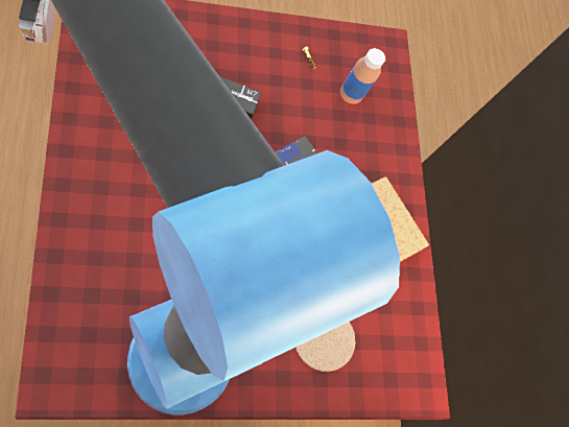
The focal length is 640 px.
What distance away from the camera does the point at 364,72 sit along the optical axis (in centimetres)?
104.9

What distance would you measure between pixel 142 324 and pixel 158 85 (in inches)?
12.69

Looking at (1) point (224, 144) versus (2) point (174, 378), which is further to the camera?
(2) point (174, 378)

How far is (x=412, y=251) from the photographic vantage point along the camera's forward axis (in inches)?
40.39

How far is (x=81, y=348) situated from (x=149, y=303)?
0.111 m

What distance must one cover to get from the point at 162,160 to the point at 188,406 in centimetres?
51.7

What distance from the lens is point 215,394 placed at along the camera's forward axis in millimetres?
863

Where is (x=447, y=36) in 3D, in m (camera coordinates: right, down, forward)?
(0.599, -0.654, 2.383)

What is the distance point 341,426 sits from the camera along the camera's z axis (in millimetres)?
1785

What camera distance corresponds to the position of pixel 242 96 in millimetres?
1034

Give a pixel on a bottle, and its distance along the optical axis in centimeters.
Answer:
[362, 76], 105.4 centimeters

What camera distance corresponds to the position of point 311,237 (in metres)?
0.364

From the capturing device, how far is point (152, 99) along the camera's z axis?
0.441 metres

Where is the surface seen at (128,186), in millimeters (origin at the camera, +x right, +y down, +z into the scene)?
(-238, -42, 970)

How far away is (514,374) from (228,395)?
710 mm

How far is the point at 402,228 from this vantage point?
103.6 centimetres
